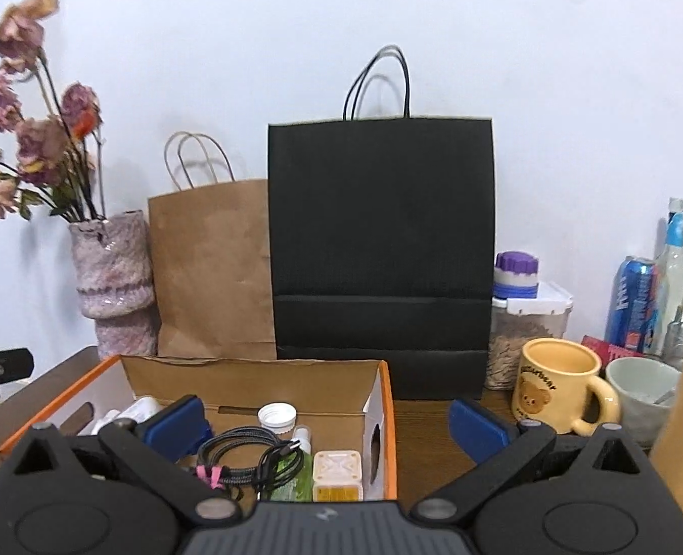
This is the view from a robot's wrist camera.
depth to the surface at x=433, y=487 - 28.6 centimetres
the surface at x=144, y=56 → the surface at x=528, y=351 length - 72.4 centimetres
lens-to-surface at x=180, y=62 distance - 49.3 centimetres
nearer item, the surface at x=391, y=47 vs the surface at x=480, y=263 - the surface at x=480, y=263
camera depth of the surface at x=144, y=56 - 49.5 centimetres
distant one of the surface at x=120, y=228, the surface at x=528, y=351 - the surface at x=120, y=228
